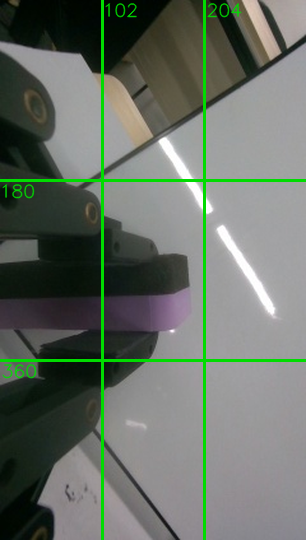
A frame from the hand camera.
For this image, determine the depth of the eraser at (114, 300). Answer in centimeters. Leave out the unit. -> 9.3
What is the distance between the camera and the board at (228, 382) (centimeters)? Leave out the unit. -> 19.7
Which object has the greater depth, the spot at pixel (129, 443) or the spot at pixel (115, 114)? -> spot at pixel (115, 114)
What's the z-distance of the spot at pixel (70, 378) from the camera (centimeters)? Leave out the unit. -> 7.5
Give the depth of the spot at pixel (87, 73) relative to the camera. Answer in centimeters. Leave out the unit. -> 35.2
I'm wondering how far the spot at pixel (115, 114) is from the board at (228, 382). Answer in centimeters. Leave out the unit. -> 34.8
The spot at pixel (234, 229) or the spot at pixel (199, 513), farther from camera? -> spot at pixel (199, 513)
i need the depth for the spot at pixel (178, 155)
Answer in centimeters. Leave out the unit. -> 17.3
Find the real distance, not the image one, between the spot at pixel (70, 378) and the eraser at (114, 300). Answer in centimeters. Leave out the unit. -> 2.8
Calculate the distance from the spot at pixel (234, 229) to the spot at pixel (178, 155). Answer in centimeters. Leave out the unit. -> 5.9
